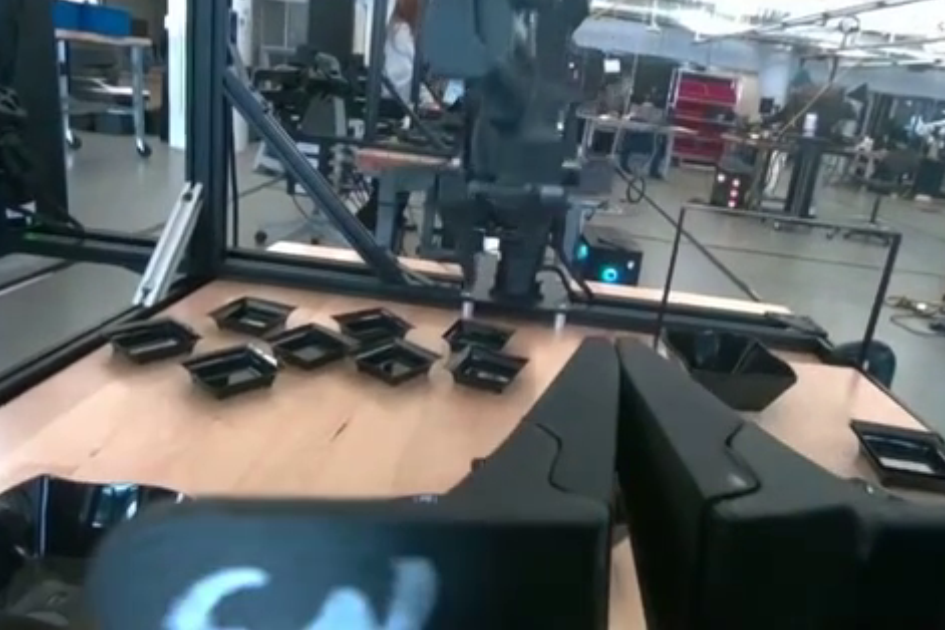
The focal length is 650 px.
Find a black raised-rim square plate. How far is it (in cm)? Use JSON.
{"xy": [253, 318], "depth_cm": 60.9}
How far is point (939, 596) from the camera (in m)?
0.04
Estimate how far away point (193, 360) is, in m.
0.50
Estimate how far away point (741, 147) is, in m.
4.32
